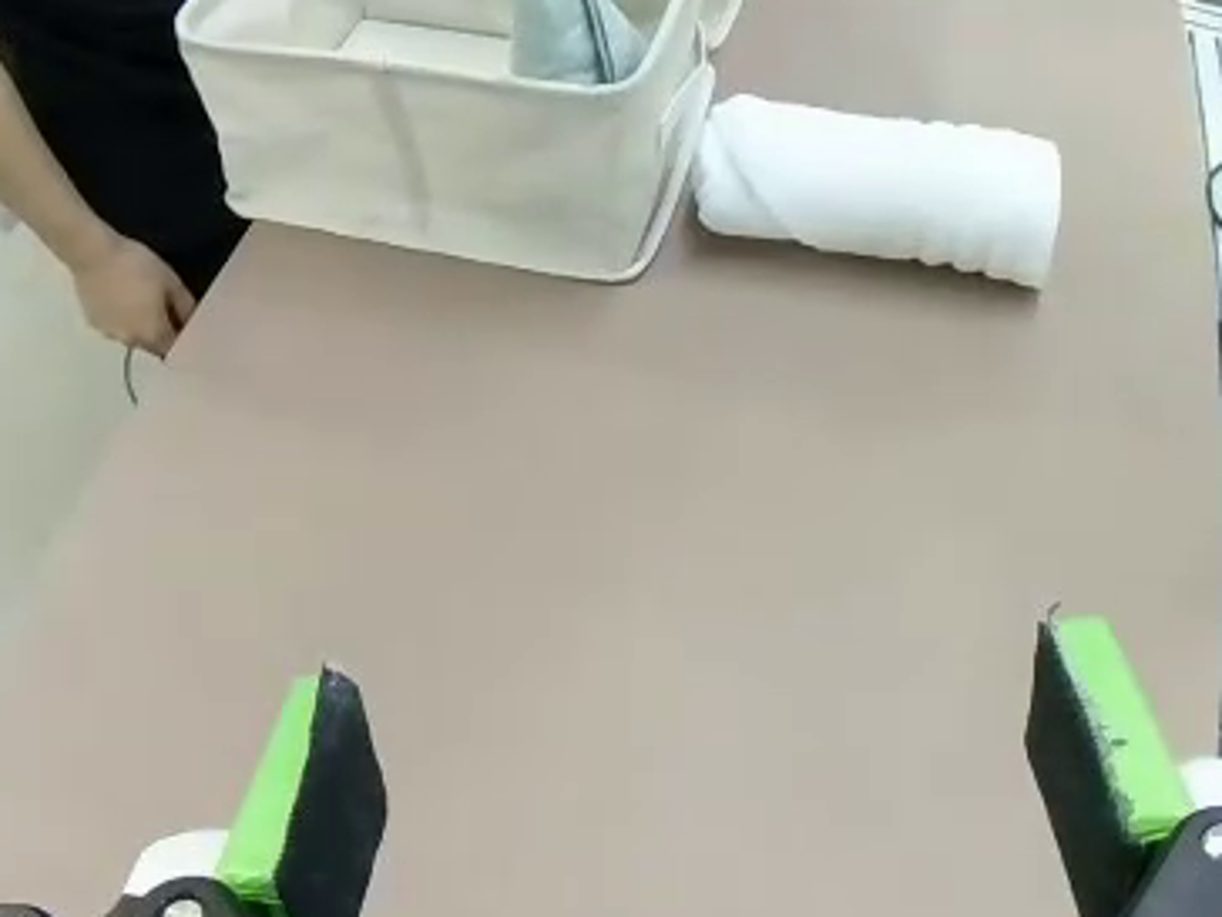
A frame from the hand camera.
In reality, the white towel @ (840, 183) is 7.8 cm wide.
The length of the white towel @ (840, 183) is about 20.4 cm.
